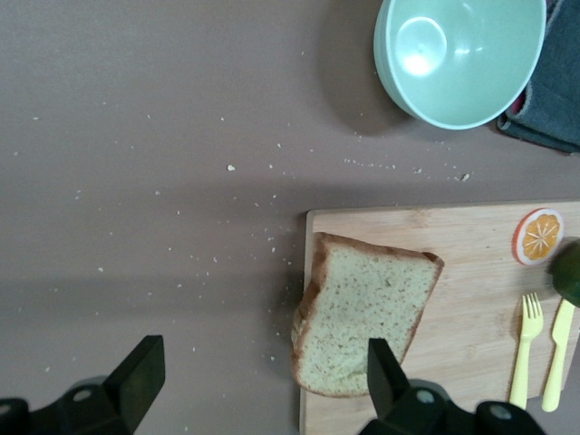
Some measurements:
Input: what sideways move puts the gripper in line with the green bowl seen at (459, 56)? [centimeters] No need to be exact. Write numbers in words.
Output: right: fourteen centimetres
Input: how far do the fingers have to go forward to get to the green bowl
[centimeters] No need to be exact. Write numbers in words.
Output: twelve centimetres
